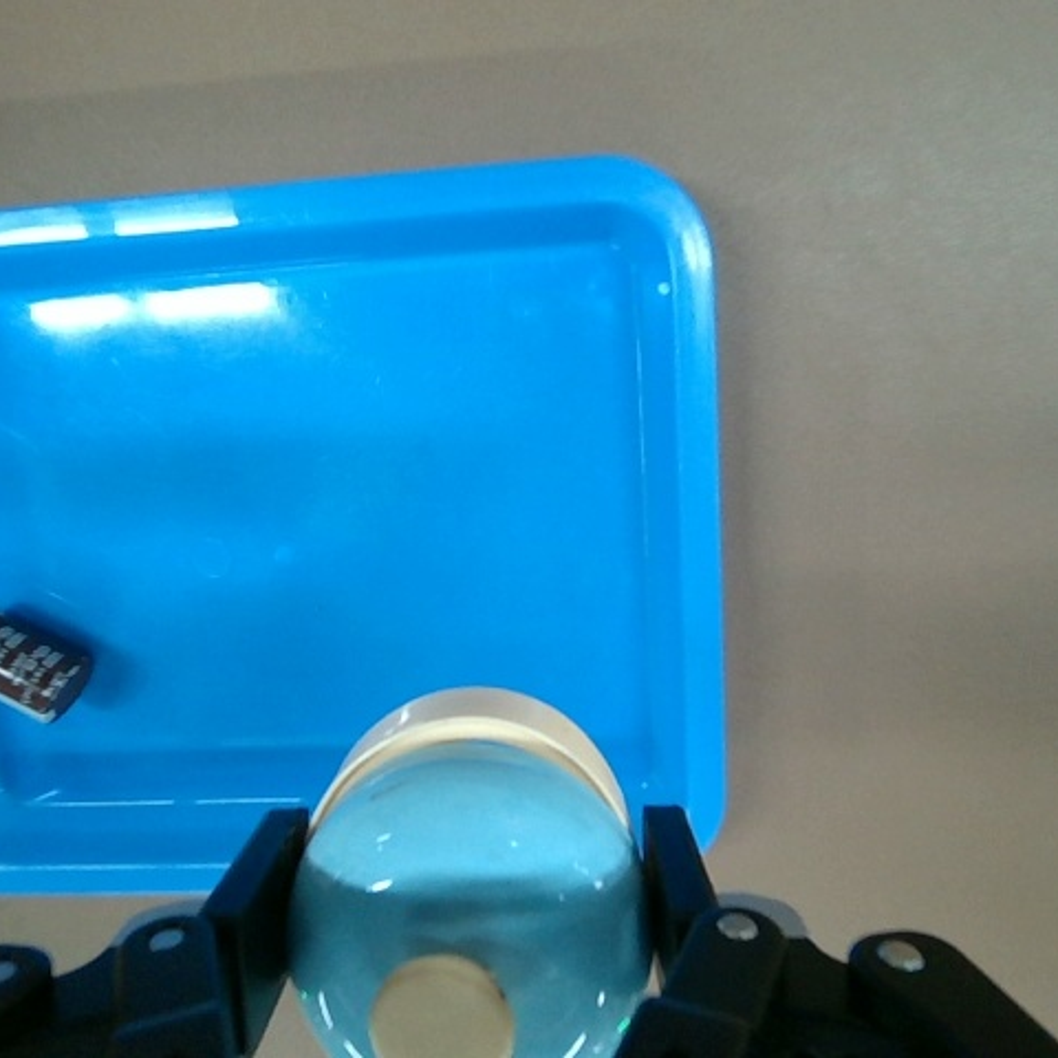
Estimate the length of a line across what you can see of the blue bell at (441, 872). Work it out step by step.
True size ≈ 5.3 cm
Edge pixels: (298, 872), (642, 872)
Size in the image = 642 - 298 = 344 px
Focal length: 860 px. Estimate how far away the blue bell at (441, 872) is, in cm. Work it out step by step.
Distance = focal length × true size / size in the image = 860 × 5.3 / 344 = 13.2 cm
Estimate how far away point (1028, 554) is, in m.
0.32
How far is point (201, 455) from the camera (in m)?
0.33
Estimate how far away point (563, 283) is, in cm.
30.5
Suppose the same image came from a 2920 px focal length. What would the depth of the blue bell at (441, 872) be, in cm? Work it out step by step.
Distance = focal length × true size / size in the image = 2920 × 5.3 / 344 = 45.0 cm
